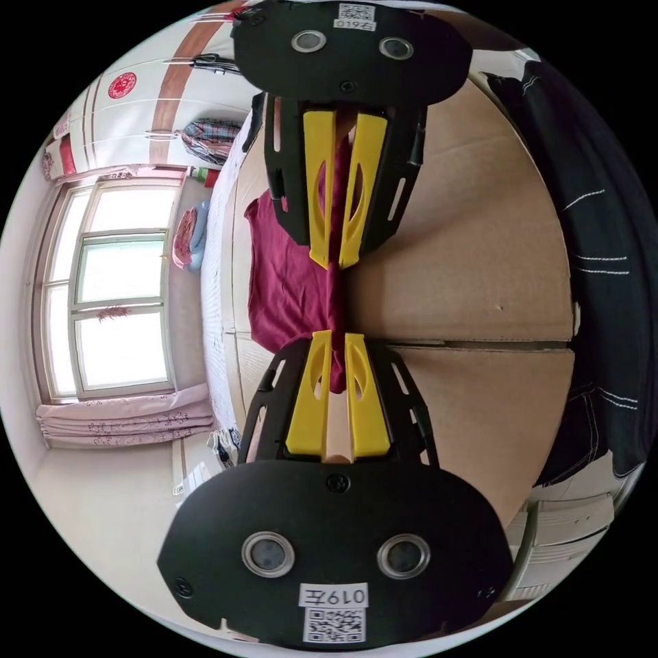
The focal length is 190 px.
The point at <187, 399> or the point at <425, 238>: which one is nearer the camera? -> the point at <425, 238>
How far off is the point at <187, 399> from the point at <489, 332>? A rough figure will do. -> 293 centimeters
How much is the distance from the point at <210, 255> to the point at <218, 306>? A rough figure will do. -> 69 centimeters
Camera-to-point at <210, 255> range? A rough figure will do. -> 150 centimeters
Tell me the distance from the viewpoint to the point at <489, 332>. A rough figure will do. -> 13 centimeters
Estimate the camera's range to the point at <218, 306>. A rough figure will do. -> 122 centimeters
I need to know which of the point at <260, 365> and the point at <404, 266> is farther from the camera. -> the point at <260, 365>
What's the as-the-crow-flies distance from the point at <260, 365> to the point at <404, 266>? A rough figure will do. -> 47 centimeters
